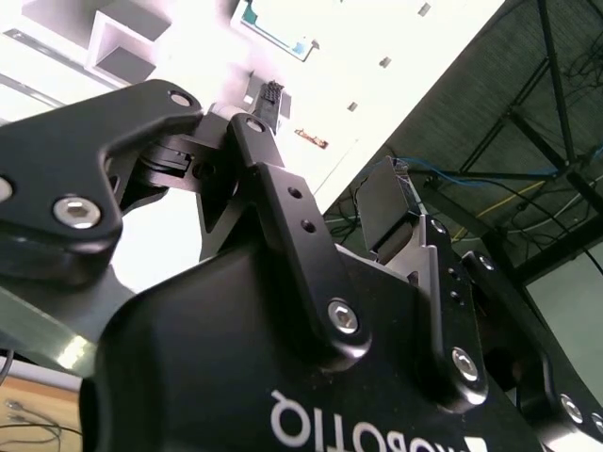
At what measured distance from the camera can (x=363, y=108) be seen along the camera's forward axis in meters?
0.291

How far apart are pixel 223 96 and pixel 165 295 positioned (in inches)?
9.37

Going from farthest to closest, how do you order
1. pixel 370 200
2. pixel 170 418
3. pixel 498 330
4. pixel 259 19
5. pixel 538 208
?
1. pixel 538 208
2. pixel 259 19
3. pixel 370 200
4. pixel 498 330
5. pixel 170 418

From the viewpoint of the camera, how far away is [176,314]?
62 millimetres

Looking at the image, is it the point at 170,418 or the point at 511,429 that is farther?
the point at 511,429

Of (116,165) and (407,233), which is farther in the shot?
(407,233)

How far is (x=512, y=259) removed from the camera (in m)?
1.530

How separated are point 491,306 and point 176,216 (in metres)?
0.299

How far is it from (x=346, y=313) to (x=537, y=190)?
1530mm

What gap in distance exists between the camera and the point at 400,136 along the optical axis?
121.6 cm

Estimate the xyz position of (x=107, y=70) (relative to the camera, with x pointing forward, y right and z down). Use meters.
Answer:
(0.232, -0.120, -0.097)

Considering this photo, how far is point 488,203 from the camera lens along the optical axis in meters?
1.366

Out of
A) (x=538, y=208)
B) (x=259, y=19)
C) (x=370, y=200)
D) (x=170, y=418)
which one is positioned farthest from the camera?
(x=538, y=208)

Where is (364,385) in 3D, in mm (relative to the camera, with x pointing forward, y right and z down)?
(70, 12, 30)

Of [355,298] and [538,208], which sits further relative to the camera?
[538,208]

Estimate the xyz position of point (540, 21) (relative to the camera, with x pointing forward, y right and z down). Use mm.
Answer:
(993, 649, -549)

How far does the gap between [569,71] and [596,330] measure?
74.6 centimetres

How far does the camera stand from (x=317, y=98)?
0.287 metres

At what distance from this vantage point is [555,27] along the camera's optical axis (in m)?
1.006

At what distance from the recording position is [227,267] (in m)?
0.076

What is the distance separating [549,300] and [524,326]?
4.129 ft

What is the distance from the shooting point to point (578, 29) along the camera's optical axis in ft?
3.304
